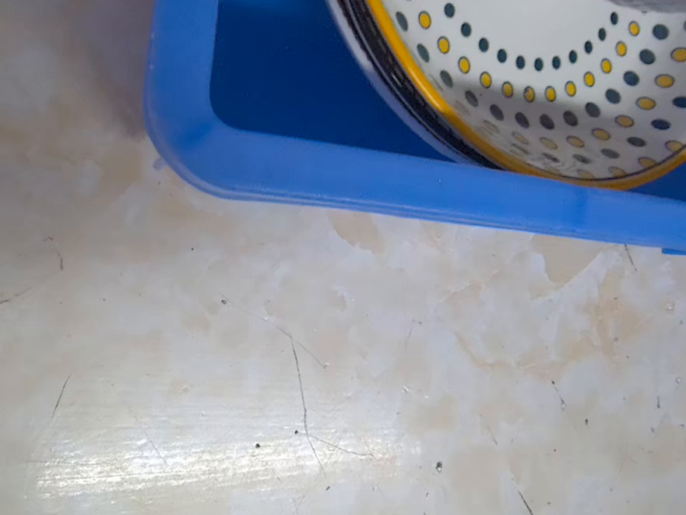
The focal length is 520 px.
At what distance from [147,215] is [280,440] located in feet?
0.342

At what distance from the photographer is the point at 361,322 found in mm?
233

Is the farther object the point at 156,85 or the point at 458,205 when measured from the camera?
the point at 458,205

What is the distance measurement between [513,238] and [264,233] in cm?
12.3

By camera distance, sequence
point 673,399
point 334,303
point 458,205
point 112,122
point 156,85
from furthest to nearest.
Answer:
point 673,399, point 334,303, point 112,122, point 458,205, point 156,85

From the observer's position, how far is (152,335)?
19.2 centimetres

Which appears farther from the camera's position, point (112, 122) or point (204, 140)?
point (112, 122)

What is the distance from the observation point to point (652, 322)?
1.018 ft

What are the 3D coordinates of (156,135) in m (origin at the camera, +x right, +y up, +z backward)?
(-0.038, 0.023, -0.102)

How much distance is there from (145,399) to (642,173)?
196 millimetres

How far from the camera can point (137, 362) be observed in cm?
19.1

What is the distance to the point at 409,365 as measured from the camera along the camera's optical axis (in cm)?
24.5

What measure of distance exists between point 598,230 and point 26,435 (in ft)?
0.638

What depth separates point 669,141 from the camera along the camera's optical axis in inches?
8.57

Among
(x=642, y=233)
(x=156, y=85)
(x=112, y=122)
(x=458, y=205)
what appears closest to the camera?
(x=156, y=85)

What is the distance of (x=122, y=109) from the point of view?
0.597 ft

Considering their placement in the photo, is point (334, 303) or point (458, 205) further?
point (334, 303)

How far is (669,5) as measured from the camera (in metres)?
0.173

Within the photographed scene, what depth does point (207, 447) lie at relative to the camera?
0.674ft

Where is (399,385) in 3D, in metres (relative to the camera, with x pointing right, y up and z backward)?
(0.024, -0.054, -0.244)

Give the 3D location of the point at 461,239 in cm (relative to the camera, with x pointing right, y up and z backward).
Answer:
(5.1, 0.7, -25.2)

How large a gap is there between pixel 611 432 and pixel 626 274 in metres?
0.079

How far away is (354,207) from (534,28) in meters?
0.132
